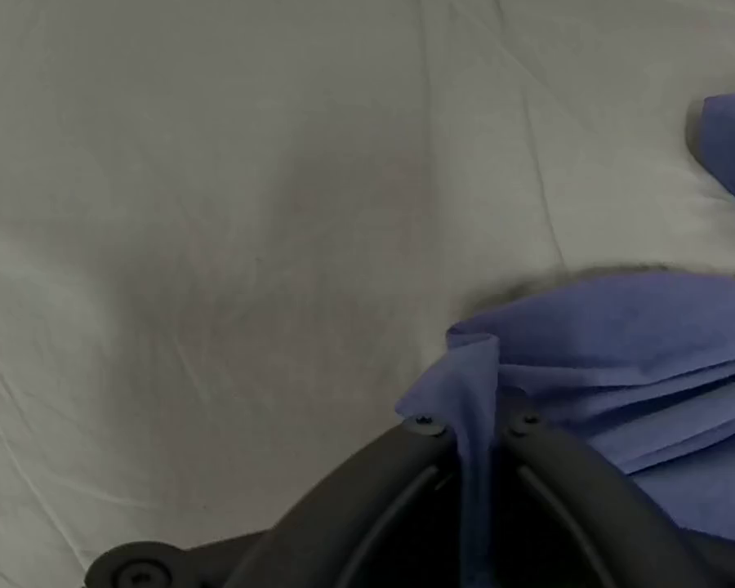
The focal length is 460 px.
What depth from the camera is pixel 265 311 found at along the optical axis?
120 millimetres

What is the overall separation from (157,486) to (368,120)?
11.8 centimetres

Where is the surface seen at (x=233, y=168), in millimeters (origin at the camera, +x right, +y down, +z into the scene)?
(-40, -35, 131)

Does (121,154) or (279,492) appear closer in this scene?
(279,492)

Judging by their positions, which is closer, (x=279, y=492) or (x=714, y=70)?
(x=279, y=492)

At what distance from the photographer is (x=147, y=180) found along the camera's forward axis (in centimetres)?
13.0

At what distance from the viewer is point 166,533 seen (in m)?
0.10

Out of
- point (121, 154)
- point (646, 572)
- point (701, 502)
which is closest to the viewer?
point (646, 572)

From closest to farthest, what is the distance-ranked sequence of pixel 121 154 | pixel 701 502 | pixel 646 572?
pixel 646 572, pixel 701 502, pixel 121 154

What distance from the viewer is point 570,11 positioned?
0.14m

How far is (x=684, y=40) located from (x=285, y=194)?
17.4 cm

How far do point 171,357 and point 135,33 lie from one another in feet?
0.40

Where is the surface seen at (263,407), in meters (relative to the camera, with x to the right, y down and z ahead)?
(-0.026, 0.028, 0.114)

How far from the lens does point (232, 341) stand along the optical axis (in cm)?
11.8

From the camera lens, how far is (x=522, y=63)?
13.7 centimetres

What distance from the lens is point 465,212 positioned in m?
0.13

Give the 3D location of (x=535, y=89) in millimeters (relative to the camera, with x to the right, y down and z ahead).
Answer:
(54, -67, 134)

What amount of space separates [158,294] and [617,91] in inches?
6.34

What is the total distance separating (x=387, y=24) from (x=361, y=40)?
0.041ft

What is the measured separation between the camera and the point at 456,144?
0.13 m

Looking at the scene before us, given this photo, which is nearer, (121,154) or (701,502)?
(701,502)

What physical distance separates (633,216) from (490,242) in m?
0.05

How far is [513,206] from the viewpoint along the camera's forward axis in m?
0.13
